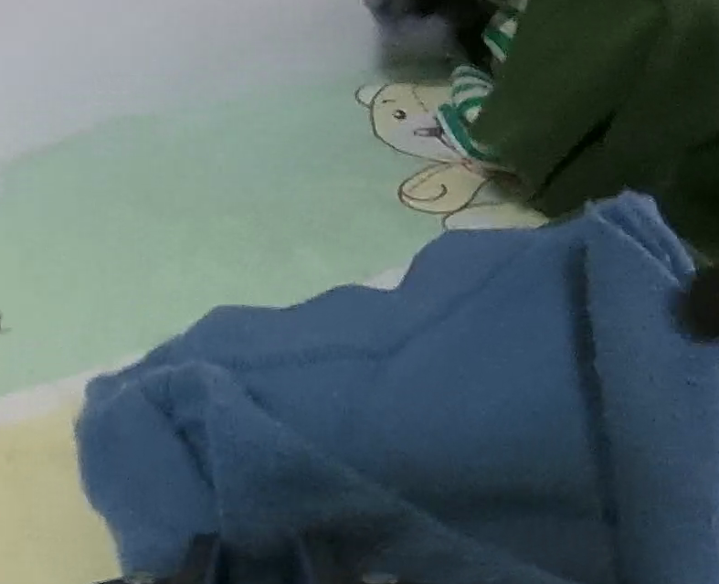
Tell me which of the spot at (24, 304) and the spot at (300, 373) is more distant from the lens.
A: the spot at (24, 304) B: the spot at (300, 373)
A
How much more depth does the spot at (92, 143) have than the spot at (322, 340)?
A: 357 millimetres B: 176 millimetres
B
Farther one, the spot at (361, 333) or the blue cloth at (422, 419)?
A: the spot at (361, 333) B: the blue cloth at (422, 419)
A
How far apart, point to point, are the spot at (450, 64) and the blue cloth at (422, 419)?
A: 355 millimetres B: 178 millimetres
A
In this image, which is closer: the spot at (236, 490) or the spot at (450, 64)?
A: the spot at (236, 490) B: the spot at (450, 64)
A
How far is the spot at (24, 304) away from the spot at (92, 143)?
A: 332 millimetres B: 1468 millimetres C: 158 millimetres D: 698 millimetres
C
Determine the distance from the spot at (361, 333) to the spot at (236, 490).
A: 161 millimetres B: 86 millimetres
B
